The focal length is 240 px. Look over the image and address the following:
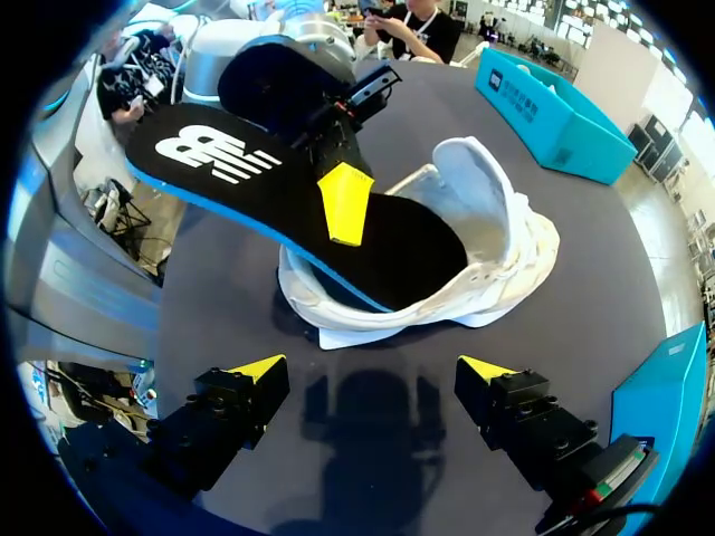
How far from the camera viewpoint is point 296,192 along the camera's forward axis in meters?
0.102

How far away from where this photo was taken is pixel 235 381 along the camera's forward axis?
0.067 metres

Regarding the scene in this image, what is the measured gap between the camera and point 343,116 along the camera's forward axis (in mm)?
126

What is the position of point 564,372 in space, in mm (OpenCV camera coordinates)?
(231, 118, 194)

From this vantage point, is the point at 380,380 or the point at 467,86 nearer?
the point at 380,380

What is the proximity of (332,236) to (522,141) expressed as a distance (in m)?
0.483

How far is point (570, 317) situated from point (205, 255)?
49.0 cm

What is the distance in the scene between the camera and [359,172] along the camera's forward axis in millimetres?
116

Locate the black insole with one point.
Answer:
(223, 168)

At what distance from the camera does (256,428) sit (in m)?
0.067

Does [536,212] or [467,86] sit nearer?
[536,212]

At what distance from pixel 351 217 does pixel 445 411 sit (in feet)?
0.637

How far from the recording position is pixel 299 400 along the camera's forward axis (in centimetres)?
19.6

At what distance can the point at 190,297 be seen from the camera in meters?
0.237

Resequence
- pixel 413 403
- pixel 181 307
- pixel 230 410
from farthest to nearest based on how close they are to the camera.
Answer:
pixel 181 307 > pixel 413 403 > pixel 230 410

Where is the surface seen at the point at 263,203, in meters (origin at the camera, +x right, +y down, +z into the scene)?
(-0.045, -0.029, 0.085)

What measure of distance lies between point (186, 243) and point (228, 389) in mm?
324

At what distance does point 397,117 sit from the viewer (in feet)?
1.211
